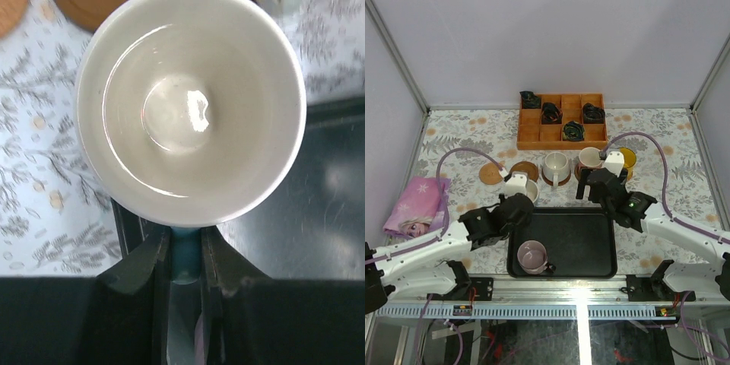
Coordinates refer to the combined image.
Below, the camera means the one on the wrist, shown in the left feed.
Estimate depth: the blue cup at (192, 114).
Approximately 5.2 in.
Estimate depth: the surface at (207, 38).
Approximately 4.4 in.
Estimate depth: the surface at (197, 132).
Approximately 5.3 in.
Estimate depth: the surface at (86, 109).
Approximately 4.1 in.
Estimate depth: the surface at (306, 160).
Approximately 10.3 in.
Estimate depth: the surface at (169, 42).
Approximately 4.4 in.
